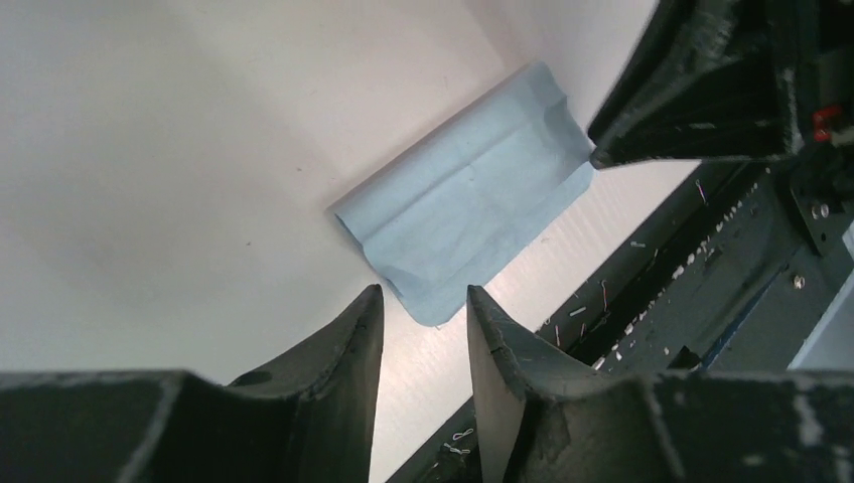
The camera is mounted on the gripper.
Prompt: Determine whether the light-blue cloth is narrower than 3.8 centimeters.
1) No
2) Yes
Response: 1

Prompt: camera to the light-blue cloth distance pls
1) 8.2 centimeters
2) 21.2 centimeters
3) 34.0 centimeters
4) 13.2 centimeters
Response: 2

